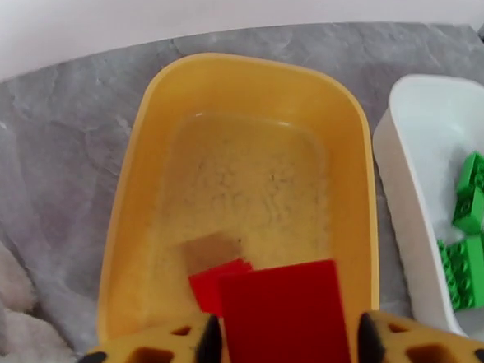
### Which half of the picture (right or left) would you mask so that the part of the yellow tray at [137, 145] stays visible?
Right.

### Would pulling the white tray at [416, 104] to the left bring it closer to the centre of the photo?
Yes.

